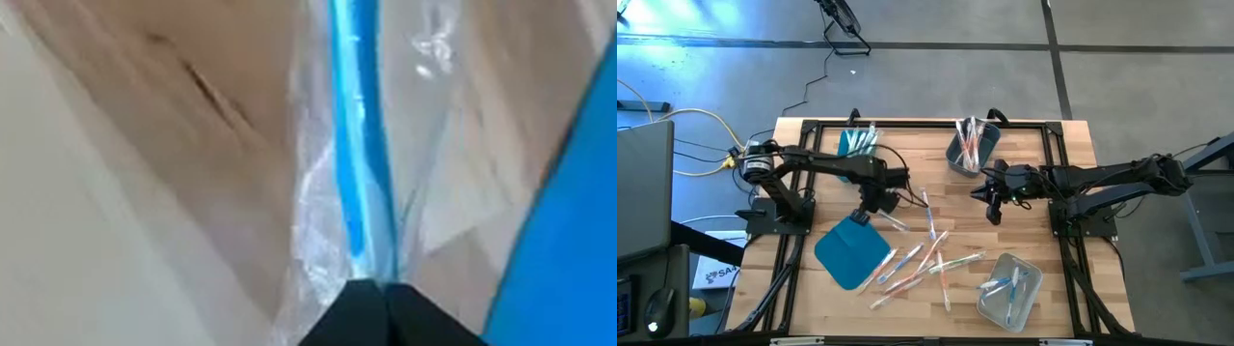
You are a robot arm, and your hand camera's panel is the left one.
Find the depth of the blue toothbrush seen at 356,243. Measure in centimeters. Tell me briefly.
Looks like 13.7cm.
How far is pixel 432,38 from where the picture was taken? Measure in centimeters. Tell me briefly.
Somewhere near 13.3cm.
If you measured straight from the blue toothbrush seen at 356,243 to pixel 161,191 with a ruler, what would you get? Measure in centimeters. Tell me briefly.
approx 3.6cm
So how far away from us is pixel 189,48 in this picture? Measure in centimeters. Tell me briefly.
About 12.8cm.
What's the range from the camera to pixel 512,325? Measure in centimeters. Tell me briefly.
It's 15.1cm away.
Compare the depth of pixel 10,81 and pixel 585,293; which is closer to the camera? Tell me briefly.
pixel 10,81
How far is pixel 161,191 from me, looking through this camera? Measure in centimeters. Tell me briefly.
Close to 13.4cm.
